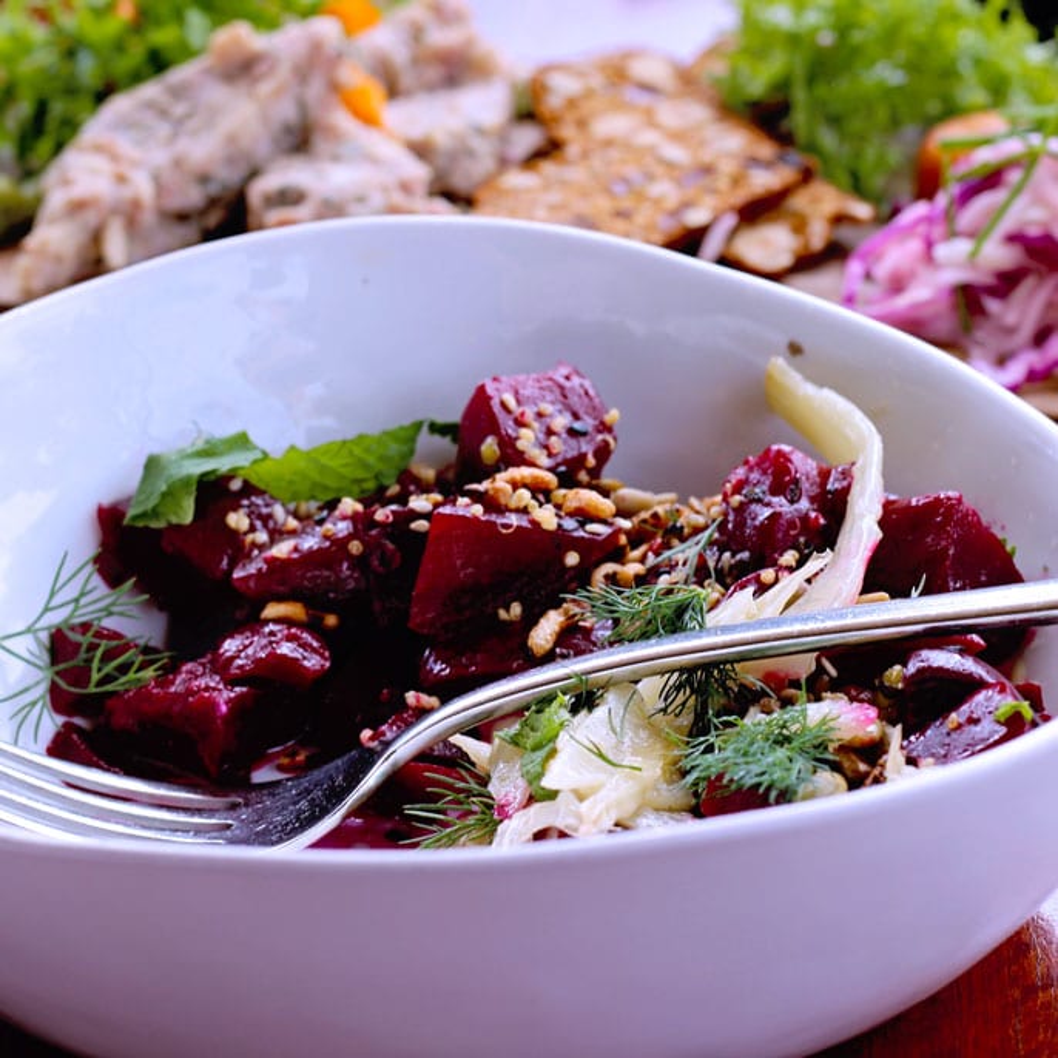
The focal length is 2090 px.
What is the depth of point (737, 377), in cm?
35.4
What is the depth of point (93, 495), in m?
0.344
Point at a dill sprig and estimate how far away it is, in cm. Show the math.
Location: (761, 753)
Opposite edges: (683, 767), (830, 741)
Span in the image = √((830 − 683)² + (767 − 741)²) = 149 px
Real span ≈ 1.9 cm
Distance = focal length × real span / span in the image = 2090 × 1.9 / 149 = 26.7 cm
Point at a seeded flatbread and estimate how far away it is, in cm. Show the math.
Location: (640, 154)
Opposite edges: (486, 182), (807, 167)
Span in the image = √((807 − 486)² + (182 − 167)²) = 321 px
Real span ≈ 8.5 cm
Distance = focal length × real span / span in the image = 2090 × 8.5 / 321 = 55.3 cm
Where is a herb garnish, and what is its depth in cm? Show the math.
Location: (273, 472)
Opposite edges: (134, 494), (452, 432)
Span in the image = √((452 − 134)² + (494 − 432)²) = 324 px
Real span ≈ 5.4 cm
Distance = focal length × real span / span in the image = 2090 × 5.4 / 324 = 34.8 cm
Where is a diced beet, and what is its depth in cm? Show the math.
Location: (498, 566)
Opposite edges: (415, 589), (620, 532)
Span in the image = √((620 − 415)² + (589 − 532)²) = 213 px
Real span ≈ 3.3 cm
Distance = focal length × real span / span in the image = 2090 × 3.3 / 213 = 32.4 cm
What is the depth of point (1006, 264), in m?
0.499
